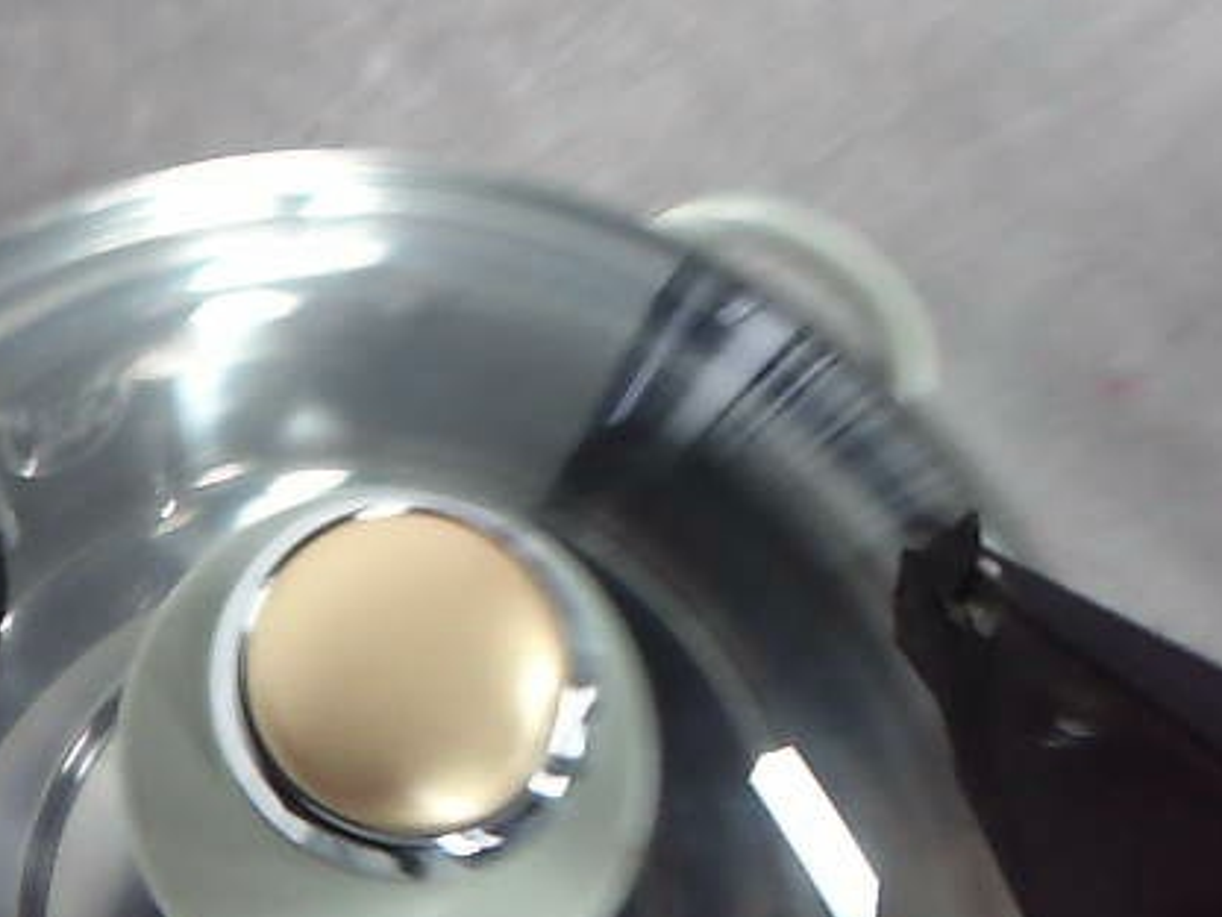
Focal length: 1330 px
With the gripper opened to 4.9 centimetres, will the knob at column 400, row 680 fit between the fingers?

Yes

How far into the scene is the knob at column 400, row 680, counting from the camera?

16.0 centimetres

